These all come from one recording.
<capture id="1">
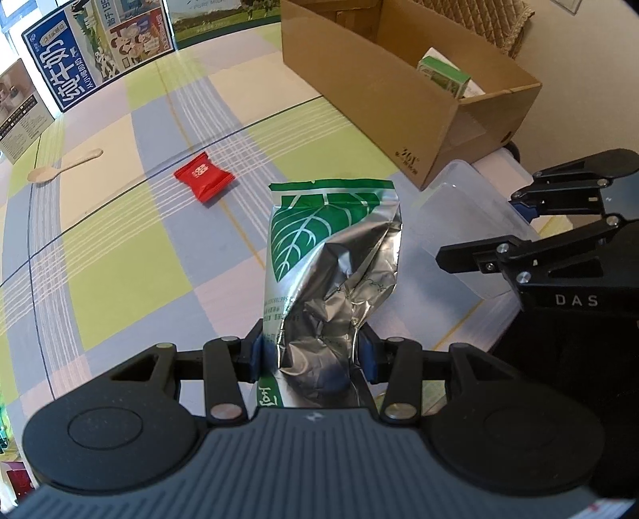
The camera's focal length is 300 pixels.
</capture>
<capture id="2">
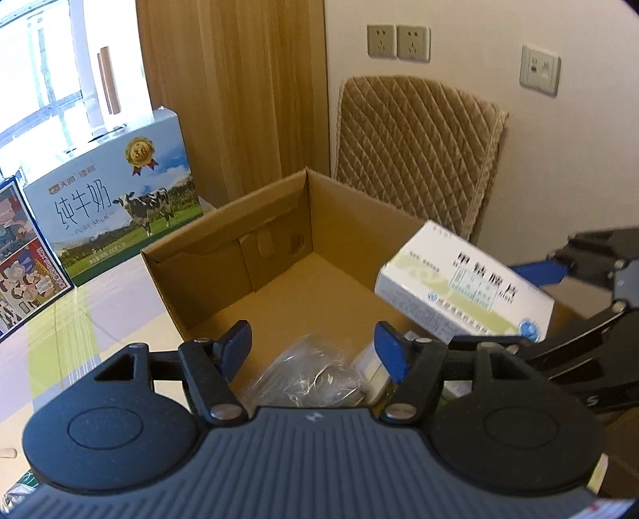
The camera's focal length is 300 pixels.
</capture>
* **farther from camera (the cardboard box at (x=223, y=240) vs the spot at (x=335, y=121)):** spot at (x=335, y=121)
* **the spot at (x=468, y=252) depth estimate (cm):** 19
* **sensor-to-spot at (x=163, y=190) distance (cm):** 42
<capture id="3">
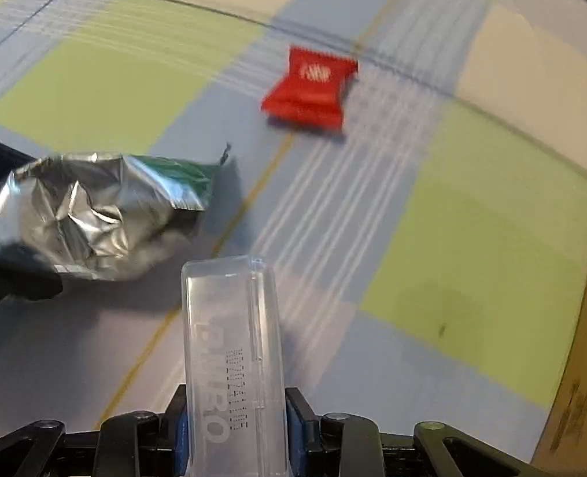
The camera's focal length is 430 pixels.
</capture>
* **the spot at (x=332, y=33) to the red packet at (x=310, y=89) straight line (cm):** 9
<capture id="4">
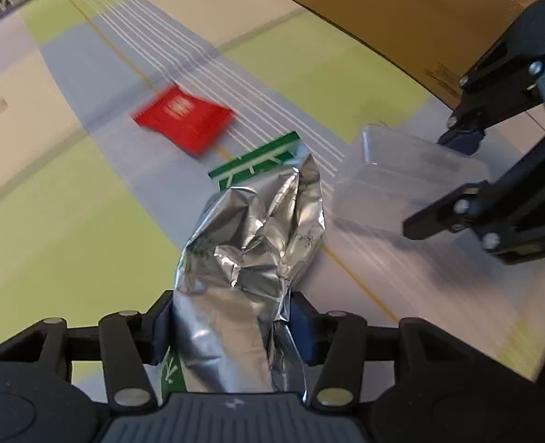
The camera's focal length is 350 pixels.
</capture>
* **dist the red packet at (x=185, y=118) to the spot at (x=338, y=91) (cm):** 13
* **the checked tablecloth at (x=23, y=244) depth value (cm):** 20
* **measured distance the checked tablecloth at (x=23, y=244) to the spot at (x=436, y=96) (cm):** 37
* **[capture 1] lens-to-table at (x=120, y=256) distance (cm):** 28
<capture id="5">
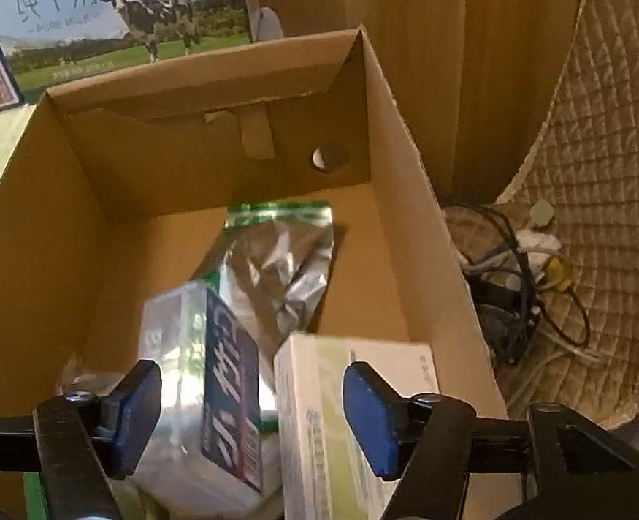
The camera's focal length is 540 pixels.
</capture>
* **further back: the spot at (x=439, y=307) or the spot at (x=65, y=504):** spot at (x=439, y=307)
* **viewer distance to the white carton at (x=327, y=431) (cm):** 20
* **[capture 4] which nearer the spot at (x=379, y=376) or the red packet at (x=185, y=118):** spot at (x=379, y=376)
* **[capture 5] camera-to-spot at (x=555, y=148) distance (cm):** 72
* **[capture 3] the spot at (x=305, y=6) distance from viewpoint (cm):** 31
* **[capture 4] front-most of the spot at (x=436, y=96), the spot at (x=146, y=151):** spot at (x=146, y=151)
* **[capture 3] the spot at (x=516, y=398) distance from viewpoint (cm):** 19
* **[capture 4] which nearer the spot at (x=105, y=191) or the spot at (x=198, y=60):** spot at (x=105, y=191)
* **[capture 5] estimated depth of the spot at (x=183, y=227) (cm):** 39
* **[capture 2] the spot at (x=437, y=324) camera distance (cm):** 16
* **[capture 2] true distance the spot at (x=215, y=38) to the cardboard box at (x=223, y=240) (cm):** 46
